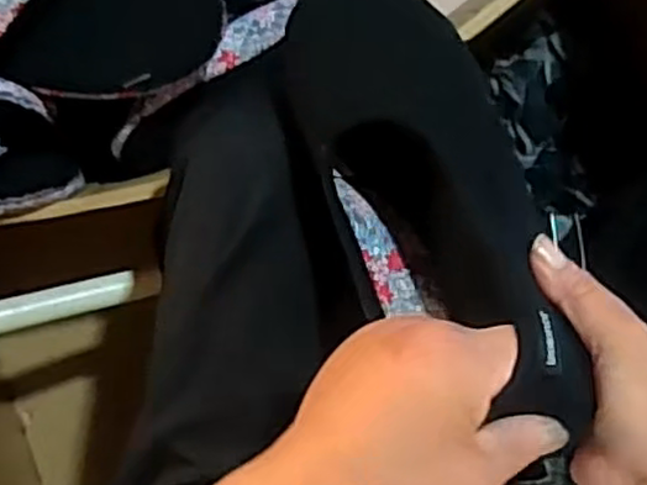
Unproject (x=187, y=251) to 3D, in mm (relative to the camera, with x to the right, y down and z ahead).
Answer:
(-73, 4, 472)

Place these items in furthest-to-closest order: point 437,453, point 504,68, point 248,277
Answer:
point 504,68, point 248,277, point 437,453

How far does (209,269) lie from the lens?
450 millimetres

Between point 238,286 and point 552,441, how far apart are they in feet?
0.619

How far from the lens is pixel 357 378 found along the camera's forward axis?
313 millimetres

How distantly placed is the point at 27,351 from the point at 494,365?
677 mm

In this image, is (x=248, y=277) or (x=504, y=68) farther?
(x=504, y=68)

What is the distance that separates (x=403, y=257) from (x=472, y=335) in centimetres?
11.3

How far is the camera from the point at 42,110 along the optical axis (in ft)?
1.953

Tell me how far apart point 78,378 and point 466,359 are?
0.671 metres

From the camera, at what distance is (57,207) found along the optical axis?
2.014ft

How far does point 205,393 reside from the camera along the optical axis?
45.2cm

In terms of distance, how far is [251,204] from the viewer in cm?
44.4

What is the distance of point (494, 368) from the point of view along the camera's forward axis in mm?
309

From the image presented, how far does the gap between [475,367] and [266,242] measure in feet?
0.567

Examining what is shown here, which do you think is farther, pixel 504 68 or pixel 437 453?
pixel 504 68

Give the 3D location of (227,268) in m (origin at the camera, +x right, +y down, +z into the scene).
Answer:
(-0.049, 0.013, 0.449)

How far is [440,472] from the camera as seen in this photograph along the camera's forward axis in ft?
0.988

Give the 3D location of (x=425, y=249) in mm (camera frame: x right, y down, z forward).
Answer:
(53, 4, 420)

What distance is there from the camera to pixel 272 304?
451mm

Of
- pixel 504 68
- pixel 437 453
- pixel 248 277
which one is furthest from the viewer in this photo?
pixel 504 68
